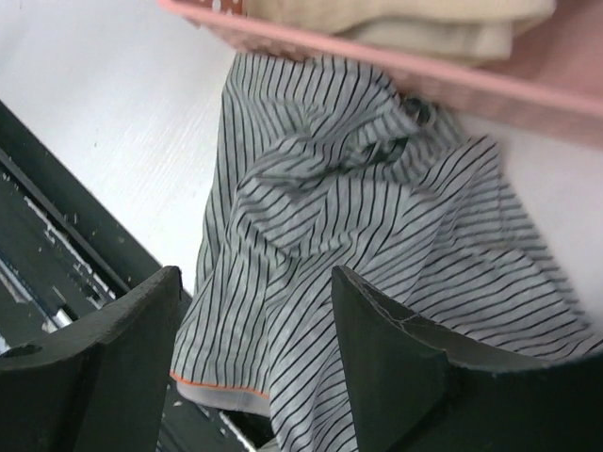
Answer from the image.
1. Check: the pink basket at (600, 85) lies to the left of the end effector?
No
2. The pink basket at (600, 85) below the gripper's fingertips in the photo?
No
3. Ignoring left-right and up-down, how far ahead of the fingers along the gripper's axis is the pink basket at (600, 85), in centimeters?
Roughly 10.5cm
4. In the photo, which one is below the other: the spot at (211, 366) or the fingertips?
The spot at (211, 366)
